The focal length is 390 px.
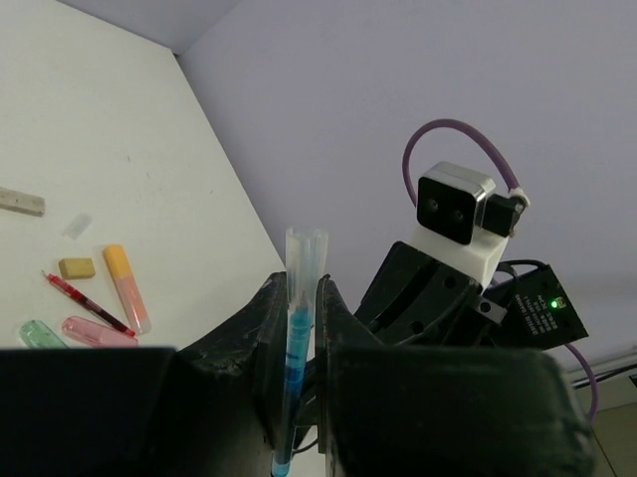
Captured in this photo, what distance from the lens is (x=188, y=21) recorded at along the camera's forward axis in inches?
32.42

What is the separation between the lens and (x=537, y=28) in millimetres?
664

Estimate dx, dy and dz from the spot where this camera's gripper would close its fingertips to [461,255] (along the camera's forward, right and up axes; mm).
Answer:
(92, 94, 8)

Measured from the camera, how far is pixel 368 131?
796 millimetres

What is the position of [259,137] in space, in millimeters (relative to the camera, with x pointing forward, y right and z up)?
(878, -133, 235)

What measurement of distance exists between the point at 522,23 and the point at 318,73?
38.0cm

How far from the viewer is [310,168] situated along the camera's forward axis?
0.849m

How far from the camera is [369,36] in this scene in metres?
0.766

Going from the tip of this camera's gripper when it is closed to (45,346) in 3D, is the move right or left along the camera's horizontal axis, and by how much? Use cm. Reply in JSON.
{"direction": "left", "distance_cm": 25.8}

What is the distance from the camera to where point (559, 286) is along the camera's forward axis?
0.266 m

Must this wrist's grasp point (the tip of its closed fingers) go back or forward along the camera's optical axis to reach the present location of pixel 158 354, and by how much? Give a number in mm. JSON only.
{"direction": "back", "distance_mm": 116}

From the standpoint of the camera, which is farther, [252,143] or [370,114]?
[252,143]

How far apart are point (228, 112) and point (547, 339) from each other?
0.813 meters

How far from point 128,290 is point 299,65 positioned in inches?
23.13

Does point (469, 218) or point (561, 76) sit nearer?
point (469, 218)

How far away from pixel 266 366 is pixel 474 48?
0.795 m

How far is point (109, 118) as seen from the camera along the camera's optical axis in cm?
60.5

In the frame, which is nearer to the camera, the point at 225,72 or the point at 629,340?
the point at 629,340

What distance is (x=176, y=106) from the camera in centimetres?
78.3

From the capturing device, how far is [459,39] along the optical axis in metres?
0.712

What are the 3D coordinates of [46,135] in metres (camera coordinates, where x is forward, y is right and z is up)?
(0.493, -0.347, 0.136)

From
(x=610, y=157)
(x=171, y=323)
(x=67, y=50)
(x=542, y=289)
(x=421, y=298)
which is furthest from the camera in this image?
(x=610, y=157)

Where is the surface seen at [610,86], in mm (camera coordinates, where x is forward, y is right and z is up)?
(639, 483, 257)

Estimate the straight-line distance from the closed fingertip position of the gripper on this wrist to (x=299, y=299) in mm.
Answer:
16

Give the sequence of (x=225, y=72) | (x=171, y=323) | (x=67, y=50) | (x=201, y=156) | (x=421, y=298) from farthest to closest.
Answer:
(x=225, y=72)
(x=201, y=156)
(x=67, y=50)
(x=171, y=323)
(x=421, y=298)

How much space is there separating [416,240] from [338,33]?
67.8 cm

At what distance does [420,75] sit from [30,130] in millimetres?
640
